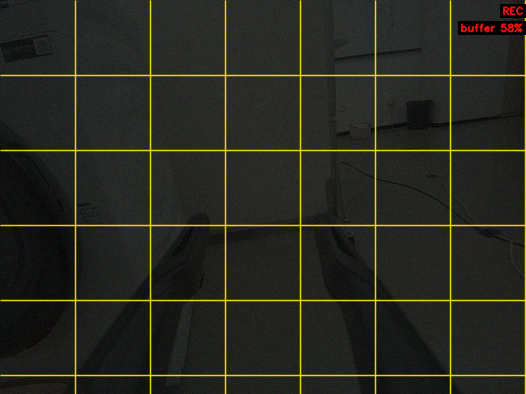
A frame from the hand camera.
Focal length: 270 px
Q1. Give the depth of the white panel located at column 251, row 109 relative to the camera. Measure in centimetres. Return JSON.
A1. {"value_cm": 92.4}

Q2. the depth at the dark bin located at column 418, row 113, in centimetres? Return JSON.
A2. {"value_cm": 253.3}

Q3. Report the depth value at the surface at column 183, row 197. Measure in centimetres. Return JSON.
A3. {"value_cm": 100.3}

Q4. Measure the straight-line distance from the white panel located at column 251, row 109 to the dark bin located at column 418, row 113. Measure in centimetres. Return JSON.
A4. {"value_cm": 220.1}

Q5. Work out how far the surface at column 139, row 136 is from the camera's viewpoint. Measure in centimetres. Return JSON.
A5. {"value_cm": 57.3}

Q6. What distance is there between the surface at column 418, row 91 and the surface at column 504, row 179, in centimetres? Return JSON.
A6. {"value_cm": 173.8}

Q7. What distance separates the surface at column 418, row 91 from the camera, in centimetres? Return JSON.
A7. {"value_cm": 276.5}

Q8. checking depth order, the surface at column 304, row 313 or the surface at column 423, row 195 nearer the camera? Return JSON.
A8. {"value": "surface at column 304, row 313"}

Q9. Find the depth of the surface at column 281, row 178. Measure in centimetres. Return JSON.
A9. {"value_cm": 102.6}

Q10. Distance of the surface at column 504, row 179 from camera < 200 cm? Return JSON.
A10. {"value": true}

